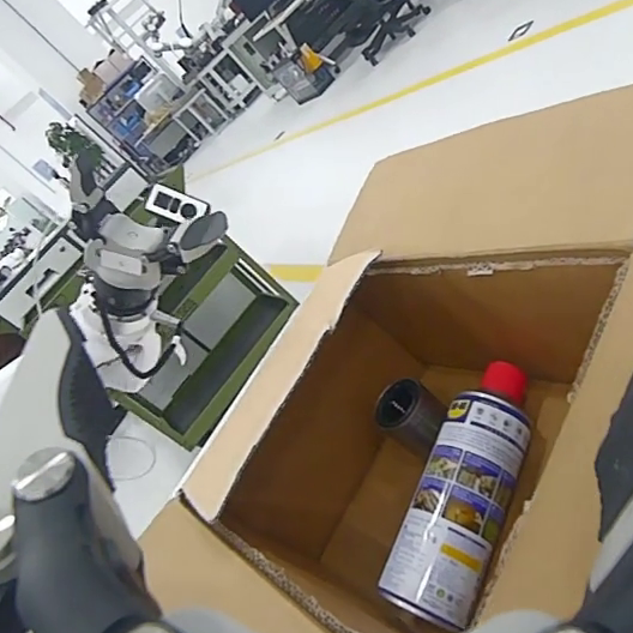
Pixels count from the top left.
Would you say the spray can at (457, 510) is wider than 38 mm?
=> yep
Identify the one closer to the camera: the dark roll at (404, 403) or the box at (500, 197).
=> the box
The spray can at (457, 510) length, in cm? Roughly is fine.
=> 19 cm
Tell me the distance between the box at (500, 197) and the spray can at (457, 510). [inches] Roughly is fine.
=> 9 in
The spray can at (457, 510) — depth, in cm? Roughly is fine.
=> 39 cm
